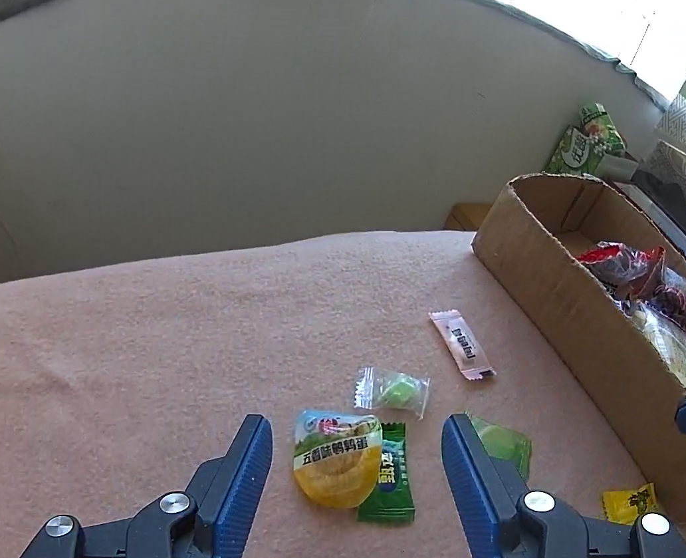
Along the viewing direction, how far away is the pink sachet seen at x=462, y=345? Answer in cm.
22.1 cm
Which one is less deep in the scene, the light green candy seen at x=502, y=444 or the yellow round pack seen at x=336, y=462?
The yellow round pack
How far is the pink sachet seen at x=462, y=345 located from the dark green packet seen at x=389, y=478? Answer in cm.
9.1 cm
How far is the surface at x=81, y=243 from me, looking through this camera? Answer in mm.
583 mm
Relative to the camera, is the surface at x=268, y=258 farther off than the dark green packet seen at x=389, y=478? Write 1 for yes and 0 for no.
1
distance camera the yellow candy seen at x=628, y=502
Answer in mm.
161 mm
